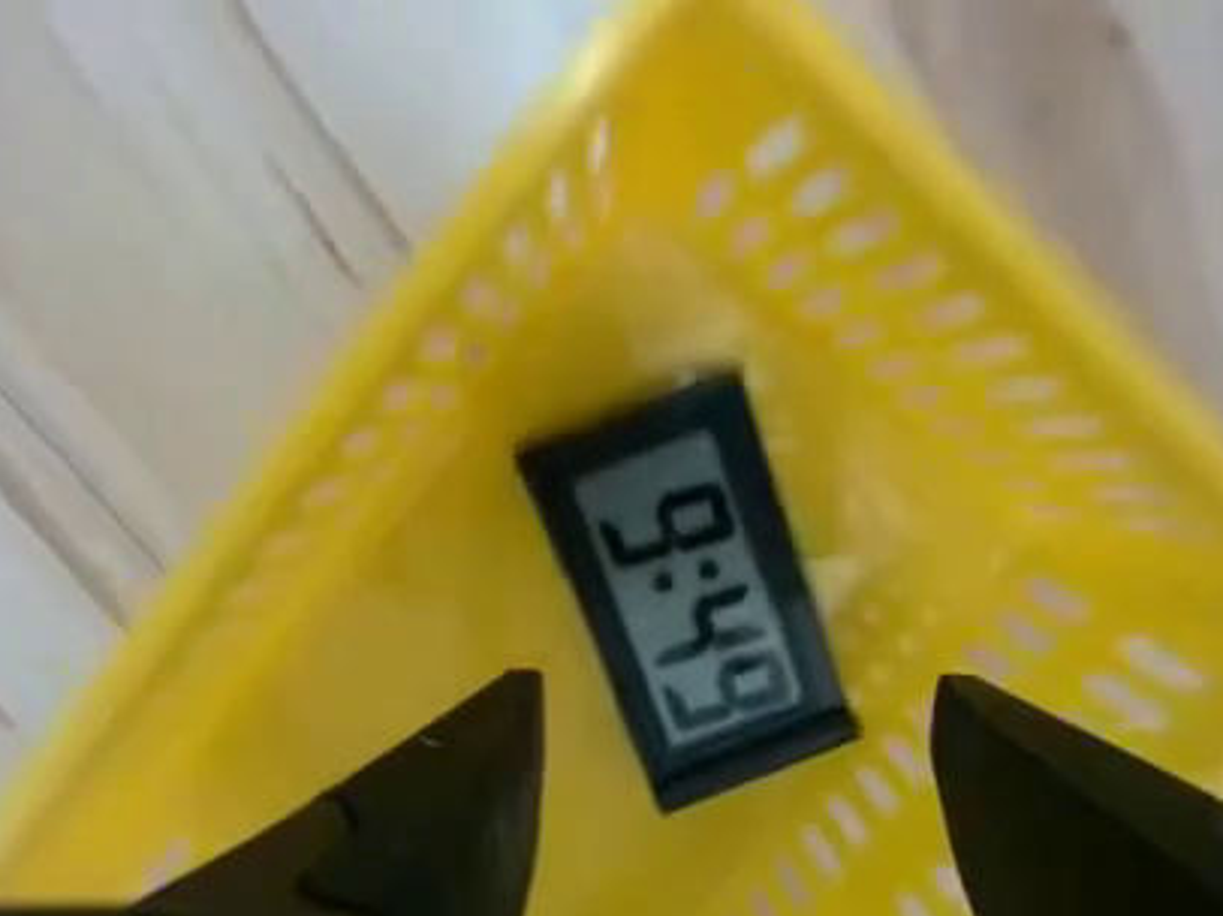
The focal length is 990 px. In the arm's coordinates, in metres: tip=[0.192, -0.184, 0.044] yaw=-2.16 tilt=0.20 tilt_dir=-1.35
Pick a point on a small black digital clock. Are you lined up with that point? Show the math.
Small black digital clock: at (652, 486)
Going straight down, the gripper lands at: (680, 614)
Gap right in the image ~ -0.005 m
Gap up in the image ~ 0.020 m
Image right, in the arm's axes = (cos(yaw), sin(yaw)) = (cos(-2.16), sin(-2.16)) = (-0.556, -0.831)
Image up, in the arm's axes = (-sin(yaw), cos(yaw)) = (0.831, -0.556)
Move = gap right * image right + gap up * image up = -0.005 * (-0.556, -0.831) + 0.020 * (0.831, -0.556) = (0.019, -0.007) m
Goal = tip + move = (0.192, -0.184) + (0.019, -0.007) = (0.211, -0.191) m
Length of the move = sqrt(0.019**2 + (-0.007)**2) = 0.02025 m
Lined up (within 0.02 m)? 0.02025 >= 0.02, so no
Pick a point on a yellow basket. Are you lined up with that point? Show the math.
Yellow basket: at (724, 212)
Going straight down, the gripper lands at: (680, 614)
Gap right in the image ~ 0.005 m
Gap up in the image ~ 0.059 m
Image right, in the arm's axes = (cos(yaw), sin(yaw)) = (cos(-2.16), sin(-2.16)) = (-0.556, -0.831)
Image up, in the arm's axes = (-sin(yaw), cos(yaw)) = (0.831, -0.556)
Move = gap right * image right + gap up * image up = 0.005 * (-0.556, -0.831) + 0.059 * (0.831, -0.556) = (0.046, -0.037) m
Goal = tip + move = (0.192, -0.184) + (0.046, -0.037) = (0.238, -0.221) m
Length of the move = sqrt(0.046**2 + (-0.037)**2) = 0.059 m
Lined up (within 0.02 m)? 0.059 >= 0.02, so no
